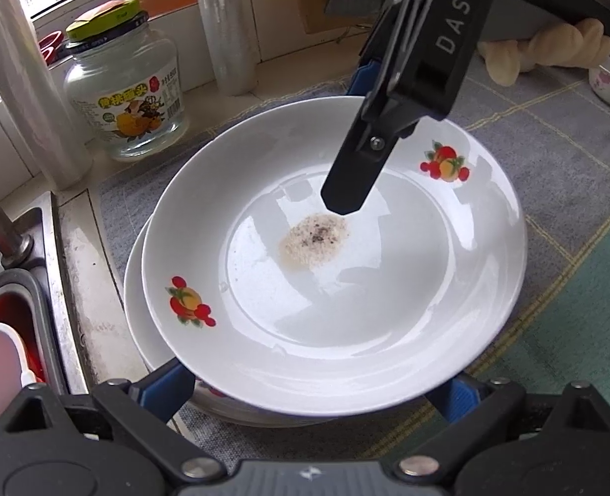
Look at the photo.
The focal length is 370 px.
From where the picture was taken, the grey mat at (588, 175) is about 0.270 m away.
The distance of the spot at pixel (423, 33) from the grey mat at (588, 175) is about 0.293 m.
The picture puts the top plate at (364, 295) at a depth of 0.167 m.
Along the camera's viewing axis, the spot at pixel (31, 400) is 0.074 m out.
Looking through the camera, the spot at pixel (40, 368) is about 0.205 m away.
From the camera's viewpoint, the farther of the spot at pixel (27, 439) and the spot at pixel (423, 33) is the spot at pixel (423, 33).
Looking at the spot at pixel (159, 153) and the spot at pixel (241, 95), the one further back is the spot at pixel (241, 95).
